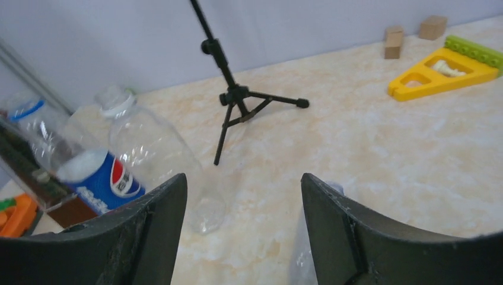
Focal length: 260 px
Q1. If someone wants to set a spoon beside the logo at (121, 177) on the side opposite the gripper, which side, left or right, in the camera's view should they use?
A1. left

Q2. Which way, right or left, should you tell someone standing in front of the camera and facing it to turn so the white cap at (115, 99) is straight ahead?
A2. right

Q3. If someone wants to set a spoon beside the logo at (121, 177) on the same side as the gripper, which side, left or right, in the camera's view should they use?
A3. right

